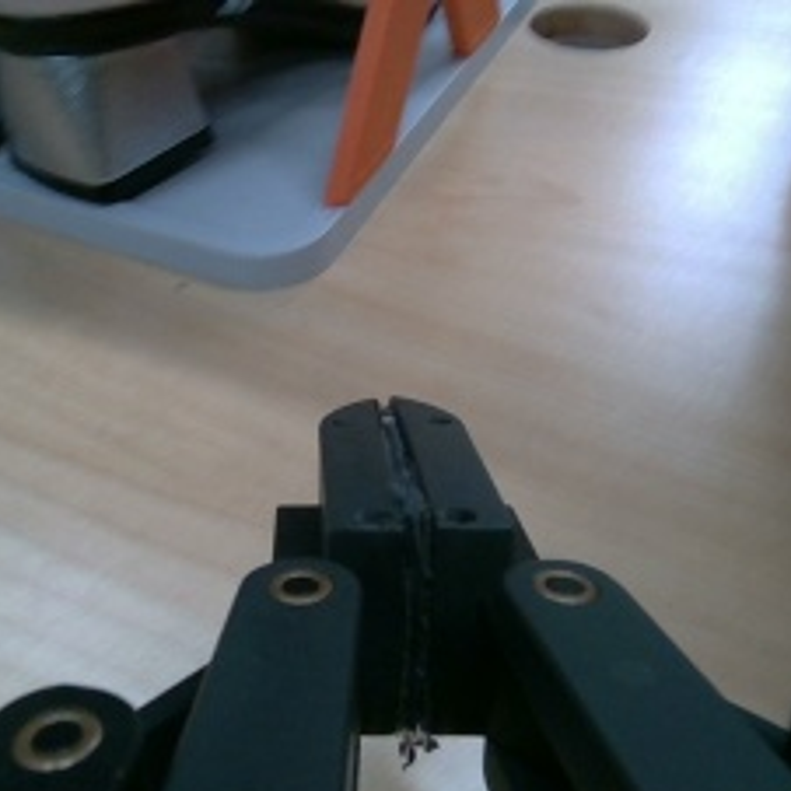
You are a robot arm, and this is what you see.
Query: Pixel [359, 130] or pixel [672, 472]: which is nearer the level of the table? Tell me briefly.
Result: It's pixel [672, 472].
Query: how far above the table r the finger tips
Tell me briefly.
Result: The tips are 0.051 meters up.
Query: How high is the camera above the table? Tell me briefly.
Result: The camera is at 0.140 meters.
